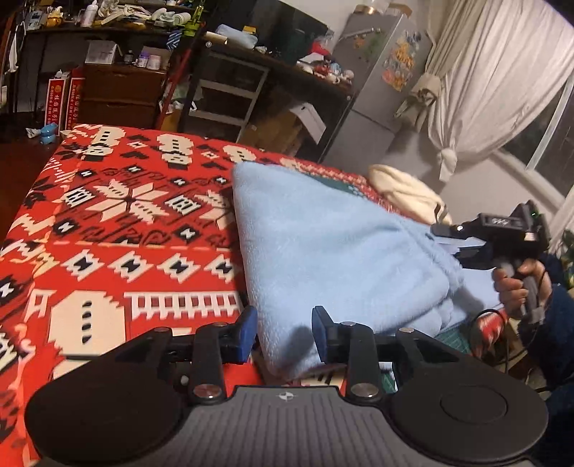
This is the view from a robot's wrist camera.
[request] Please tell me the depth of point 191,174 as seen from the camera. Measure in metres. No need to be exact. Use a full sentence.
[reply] Relative to the camera, point 191,174 sits at a depth of 0.35 m.
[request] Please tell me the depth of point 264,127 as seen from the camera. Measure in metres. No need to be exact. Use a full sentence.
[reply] Relative to the camera, point 264,127 sits at a depth of 1.59 m.
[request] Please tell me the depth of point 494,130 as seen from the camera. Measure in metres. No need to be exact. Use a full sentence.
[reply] Relative to the camera, point 494,130 sits at a depth of 1.06 m.
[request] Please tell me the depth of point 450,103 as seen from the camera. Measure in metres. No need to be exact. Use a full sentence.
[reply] Relative to the camera, point 450,103 sits at a depth of 1.26 m.
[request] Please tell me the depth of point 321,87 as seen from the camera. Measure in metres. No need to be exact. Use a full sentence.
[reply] Relative to the camera, point 321,87 sits at a depth of 1.38 m.
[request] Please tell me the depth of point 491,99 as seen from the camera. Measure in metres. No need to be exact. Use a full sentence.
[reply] Relative to the camera, point 491,99 sits at a depth of 1.03 m.
